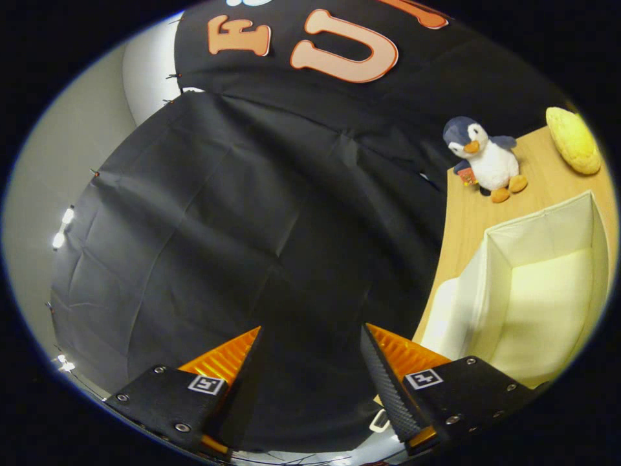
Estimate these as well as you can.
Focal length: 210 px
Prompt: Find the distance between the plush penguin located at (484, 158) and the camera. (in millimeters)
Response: 299

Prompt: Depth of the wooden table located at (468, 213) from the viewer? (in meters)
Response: 0.433

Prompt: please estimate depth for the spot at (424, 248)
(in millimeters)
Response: 794

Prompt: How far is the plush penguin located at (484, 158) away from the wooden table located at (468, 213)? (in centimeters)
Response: 18.5

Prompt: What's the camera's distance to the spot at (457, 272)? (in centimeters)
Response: 40.8

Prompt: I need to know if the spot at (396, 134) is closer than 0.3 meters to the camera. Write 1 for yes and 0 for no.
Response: 0

